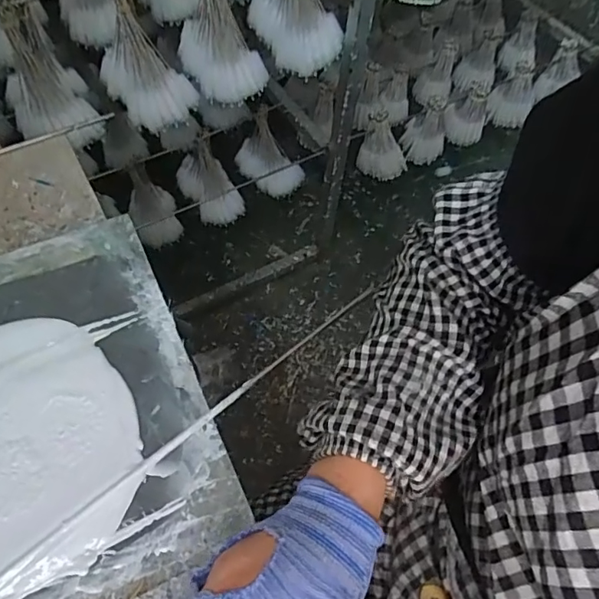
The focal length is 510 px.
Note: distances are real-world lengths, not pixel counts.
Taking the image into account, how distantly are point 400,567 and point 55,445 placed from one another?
0.306 meters

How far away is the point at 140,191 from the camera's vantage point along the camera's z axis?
110.8 cm

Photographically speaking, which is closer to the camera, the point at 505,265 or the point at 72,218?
the point at 505,265

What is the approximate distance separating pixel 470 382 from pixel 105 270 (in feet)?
1.168

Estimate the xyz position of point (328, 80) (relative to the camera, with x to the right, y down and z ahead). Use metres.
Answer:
(0.058, -0.467, 1.173)

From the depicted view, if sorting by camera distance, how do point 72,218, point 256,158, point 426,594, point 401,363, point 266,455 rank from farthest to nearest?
point 256,158
point 266,455
point 72,218
point 426,594
point 401,363

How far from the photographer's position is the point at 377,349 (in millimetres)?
360

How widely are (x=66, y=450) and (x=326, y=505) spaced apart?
9.57 inches

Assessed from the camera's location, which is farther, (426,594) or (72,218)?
(72,218)

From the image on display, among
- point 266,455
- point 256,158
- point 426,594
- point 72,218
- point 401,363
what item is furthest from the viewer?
point 256,158

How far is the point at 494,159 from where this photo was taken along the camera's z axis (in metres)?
1.565

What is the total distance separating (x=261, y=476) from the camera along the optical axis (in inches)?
42.59

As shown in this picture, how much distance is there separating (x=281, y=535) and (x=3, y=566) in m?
0.240

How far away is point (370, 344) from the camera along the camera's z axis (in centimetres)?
36.0

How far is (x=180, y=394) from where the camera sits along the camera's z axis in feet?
1.456

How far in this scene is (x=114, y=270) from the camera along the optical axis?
50.9cm

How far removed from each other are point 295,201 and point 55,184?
0.954 metres

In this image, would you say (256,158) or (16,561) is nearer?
(16,561)

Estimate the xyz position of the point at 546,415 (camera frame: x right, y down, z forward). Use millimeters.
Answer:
(119, 57, 255)

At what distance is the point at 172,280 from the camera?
1.315 meters

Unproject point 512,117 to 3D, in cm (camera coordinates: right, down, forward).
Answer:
(49.7, -42.3, 130.9)

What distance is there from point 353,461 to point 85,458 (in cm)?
23.4

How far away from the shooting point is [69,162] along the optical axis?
1.915ft
